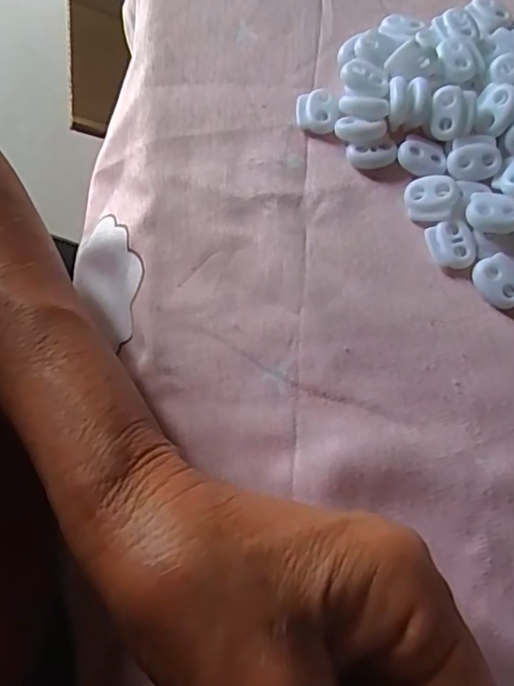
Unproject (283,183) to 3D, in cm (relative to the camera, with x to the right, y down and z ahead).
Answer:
(1.2, -6.9, 25.6)

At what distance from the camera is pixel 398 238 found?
0.248 m

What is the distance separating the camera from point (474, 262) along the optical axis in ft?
0.793

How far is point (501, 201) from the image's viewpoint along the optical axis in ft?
0.795

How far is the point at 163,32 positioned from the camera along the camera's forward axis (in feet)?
0.920

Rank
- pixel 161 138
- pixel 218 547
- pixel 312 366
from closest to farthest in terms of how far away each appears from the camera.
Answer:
pixel 218 547, pixel 312 366, pixel 161 138

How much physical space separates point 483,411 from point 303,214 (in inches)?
4.22

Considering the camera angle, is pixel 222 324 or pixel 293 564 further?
pixel 222 324

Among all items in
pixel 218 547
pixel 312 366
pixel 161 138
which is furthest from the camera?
pixel 161 138

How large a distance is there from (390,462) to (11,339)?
0.137m

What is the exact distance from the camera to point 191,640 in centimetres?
13.8

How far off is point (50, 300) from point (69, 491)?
0.062 metres

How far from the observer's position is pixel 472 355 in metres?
0.234

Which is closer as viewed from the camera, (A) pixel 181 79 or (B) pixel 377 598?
(B) pixel 377 598

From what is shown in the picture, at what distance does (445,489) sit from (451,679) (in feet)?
0.248

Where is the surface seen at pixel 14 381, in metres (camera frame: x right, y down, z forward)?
(-0.072, 0.011, 0.178)

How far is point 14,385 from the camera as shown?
0.178 metres

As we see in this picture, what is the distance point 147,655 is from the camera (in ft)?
0.469

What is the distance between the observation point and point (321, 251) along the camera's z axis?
246 mm

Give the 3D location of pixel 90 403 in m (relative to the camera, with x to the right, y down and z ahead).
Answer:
(-0.047, 0.017, 0.170)

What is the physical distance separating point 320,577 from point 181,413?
0.307 feet

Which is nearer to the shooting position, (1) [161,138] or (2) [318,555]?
(2) [318,555]
